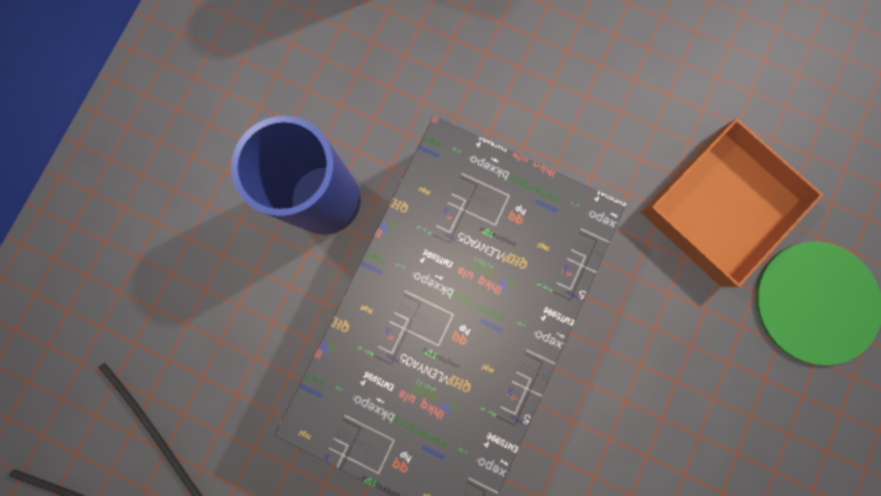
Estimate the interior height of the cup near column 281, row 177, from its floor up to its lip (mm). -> 96 mm
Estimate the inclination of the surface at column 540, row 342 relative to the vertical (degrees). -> 90°
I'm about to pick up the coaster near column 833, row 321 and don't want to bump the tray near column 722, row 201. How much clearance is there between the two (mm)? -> 14 mm
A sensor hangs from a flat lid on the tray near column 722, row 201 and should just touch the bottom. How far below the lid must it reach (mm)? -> 20 mm
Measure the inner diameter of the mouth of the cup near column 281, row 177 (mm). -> 57 mm
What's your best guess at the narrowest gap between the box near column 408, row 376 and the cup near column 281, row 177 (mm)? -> 31 mm
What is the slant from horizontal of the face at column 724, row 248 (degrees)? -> 0°
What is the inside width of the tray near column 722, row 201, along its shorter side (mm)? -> 88 mm
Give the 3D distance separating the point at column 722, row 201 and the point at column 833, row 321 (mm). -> 132 mm
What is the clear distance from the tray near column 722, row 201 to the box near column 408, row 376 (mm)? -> 36 mm
